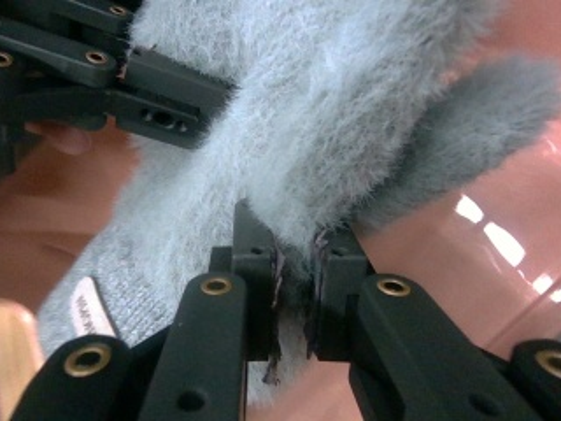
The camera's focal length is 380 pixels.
**Question:** Would you say the point at (237, 253) is behind the point at (95, 46), depth-wise, from the camera's view? (Y/N)
**Answer:** N

**Question:** The point at (205, 137) and the point at (95, 46): distance? Roughly is fine. Reply in plain English.
**Answer:** About 5 centimetres apart.

**Question:** Distance of the point at (205, 137) from the lens? Roughly is fine. Reply in plain English.
**Answer:** Maybe 11 centimetres.

**Question:** I want to know how far the point at (318, 344) is from the camera. Roughly is fine. Reply in plain English.
**Answer:** Maybe 8 centimetres.

**Question:** Please report the distance between the lens and the point at (228, 190). Roughly is fine. Reply in plain English.
**Answer:** Looks like 11 centimetres.

**Question:** Depth reading at the point at (398, 95)? Roughly is fine. Reply in plain English.
**Answer:** It's roughly 8 centimetres from the lens.

